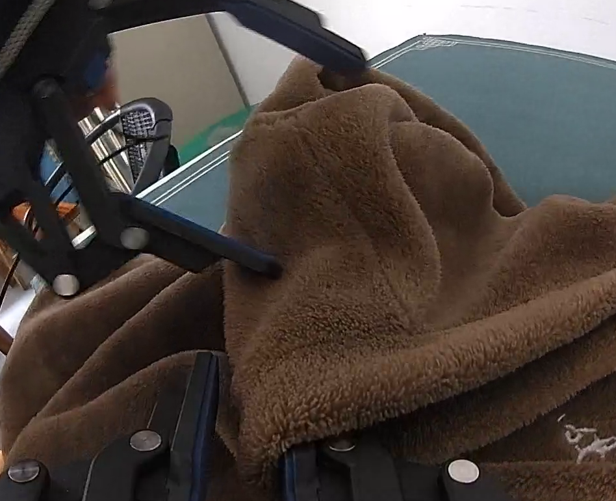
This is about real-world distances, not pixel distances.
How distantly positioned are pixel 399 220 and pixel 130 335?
0.110 m

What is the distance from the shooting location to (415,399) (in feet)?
0.301

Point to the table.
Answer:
(561, 95)

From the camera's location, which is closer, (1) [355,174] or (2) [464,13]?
(1) [355,174]

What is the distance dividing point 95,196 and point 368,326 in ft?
0.298

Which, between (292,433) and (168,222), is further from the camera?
(168,222)

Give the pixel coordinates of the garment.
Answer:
(431, 257)

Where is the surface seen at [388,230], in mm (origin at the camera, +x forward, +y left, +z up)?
(122, -25, 6)

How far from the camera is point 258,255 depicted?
0.124 metres

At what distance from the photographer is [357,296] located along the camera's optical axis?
11.4 cm

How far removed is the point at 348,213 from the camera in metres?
0.124

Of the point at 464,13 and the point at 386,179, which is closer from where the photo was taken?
the point at 386,179

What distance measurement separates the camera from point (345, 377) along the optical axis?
3.74 inches

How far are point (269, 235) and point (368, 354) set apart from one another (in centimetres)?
5.1

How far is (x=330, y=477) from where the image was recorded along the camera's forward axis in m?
0.075

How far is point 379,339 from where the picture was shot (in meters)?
0.108

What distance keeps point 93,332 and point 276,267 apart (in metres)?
0.094

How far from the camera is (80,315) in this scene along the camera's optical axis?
0.508ft

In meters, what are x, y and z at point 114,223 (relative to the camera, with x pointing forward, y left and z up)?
(0.116, 0.060, 0.009)
